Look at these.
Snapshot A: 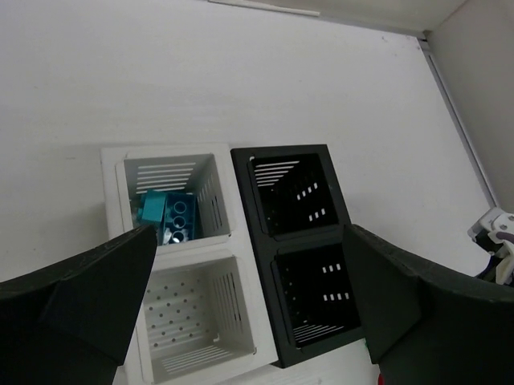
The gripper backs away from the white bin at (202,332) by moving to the right.
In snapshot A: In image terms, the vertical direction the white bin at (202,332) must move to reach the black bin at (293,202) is up.
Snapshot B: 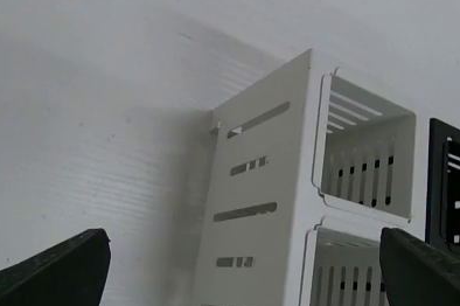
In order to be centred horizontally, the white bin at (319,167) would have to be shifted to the left.
